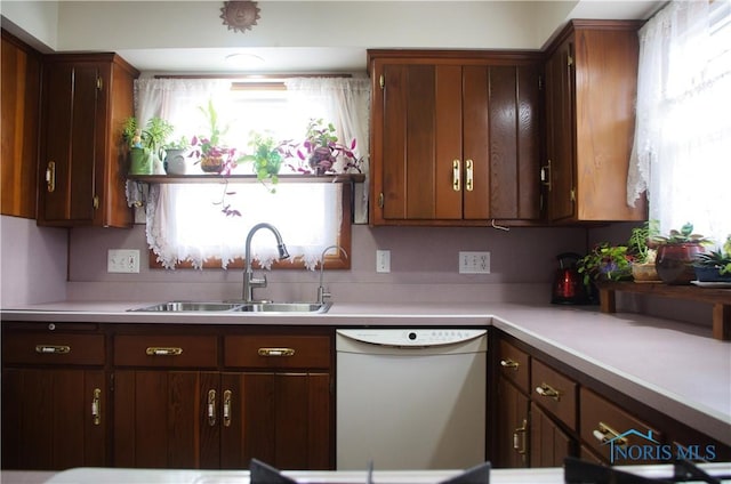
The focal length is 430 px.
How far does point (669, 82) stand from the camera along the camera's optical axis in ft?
5.69

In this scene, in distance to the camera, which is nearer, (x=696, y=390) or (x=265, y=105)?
(x=696, y=390)

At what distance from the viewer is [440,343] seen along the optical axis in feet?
5.92

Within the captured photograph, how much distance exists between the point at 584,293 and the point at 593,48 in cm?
119

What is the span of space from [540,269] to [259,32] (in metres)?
1.99

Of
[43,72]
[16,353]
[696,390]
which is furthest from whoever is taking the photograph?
[43,72]

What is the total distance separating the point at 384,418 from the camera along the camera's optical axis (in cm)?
180

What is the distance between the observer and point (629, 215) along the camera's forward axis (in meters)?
1.94

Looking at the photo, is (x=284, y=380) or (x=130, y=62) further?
(x=130, y=62)

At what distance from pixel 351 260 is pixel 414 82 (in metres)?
1.01

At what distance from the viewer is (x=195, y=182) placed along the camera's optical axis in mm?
2389

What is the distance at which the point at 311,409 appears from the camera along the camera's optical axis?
5.99ft

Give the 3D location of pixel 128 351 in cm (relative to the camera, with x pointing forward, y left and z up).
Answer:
(186, 103, -47)

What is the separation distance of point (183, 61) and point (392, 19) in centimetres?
117

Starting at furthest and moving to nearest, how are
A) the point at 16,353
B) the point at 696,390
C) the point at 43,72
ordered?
1. the point at 43,72
2. the point at 16,353
3. the point at 696,390

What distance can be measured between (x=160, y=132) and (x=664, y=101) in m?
2.43

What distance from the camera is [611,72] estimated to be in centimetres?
194

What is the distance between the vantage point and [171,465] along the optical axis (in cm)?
184

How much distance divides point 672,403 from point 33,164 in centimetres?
279

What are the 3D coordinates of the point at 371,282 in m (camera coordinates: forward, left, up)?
(2.45, -0.04, -0.23)

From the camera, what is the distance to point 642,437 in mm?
867

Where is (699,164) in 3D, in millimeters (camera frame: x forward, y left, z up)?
(1601, -1246, 288)

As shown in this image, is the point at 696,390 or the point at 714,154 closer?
the point at 696,390
